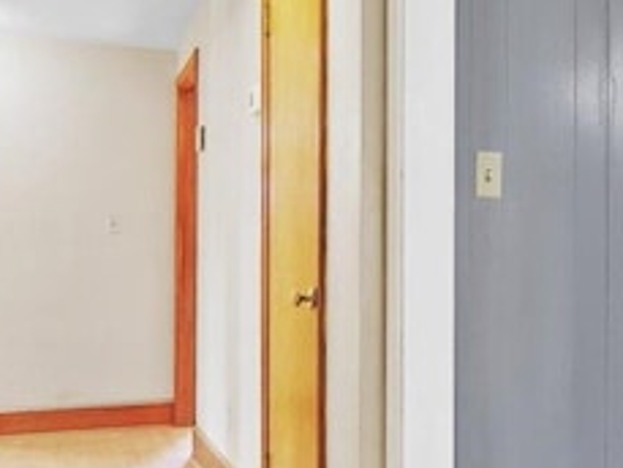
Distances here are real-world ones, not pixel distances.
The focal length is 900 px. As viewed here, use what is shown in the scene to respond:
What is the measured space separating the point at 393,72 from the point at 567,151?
54 cm

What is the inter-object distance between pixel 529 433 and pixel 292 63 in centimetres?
133

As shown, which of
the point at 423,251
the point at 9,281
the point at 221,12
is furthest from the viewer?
the point at 9,281

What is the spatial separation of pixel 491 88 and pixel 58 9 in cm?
330

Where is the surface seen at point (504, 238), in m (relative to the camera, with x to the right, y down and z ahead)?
(0.50, 0.01, 2.28)

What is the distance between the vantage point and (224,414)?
401 cm

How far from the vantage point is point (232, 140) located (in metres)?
3.88

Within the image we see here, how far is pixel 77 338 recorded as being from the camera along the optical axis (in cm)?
560

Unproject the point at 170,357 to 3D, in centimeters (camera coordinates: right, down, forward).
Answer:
(-84, 77, 570)

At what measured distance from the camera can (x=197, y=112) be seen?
5.05m

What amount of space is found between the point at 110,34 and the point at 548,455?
402cm

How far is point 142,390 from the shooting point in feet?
18.6

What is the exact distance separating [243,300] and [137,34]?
7.78 ft

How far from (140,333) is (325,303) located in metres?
3.41

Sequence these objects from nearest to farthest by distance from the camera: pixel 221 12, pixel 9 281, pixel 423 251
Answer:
pixel 423 251 < pixel 221 12 < pixel 9 281

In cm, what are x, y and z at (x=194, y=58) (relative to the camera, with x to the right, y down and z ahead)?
(-59, -92, 496)

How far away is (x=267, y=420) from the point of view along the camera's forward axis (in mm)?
3099

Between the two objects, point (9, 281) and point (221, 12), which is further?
point (9, 281)

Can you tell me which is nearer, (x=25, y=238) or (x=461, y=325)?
(x=461, y=325)

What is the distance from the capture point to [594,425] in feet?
7.63

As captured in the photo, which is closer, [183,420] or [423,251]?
[423,251]

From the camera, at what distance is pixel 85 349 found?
18.4 ft

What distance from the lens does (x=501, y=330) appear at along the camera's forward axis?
226cm
